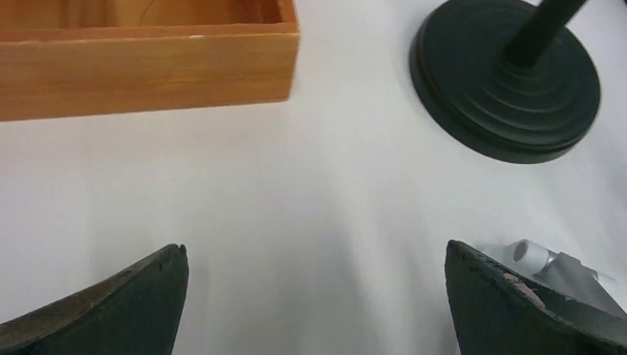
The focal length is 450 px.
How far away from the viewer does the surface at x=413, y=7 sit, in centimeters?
about 27.8 cm
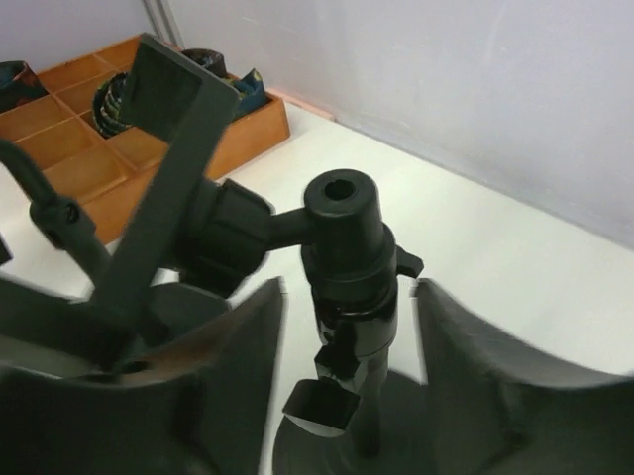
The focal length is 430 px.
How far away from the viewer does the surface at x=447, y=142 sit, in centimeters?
about 44.0 cm
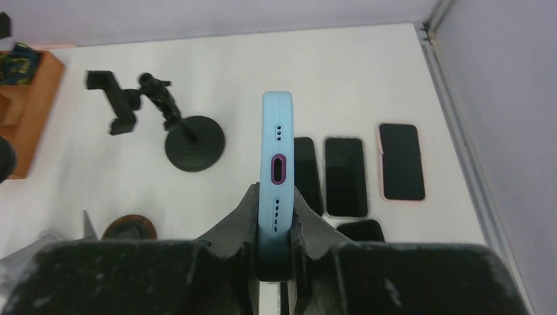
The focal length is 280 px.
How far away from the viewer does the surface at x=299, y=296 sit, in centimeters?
about 6.4 cm
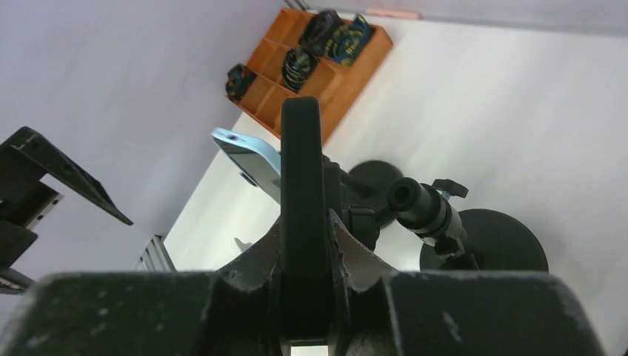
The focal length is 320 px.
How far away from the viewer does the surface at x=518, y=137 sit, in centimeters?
about 39.3 cm
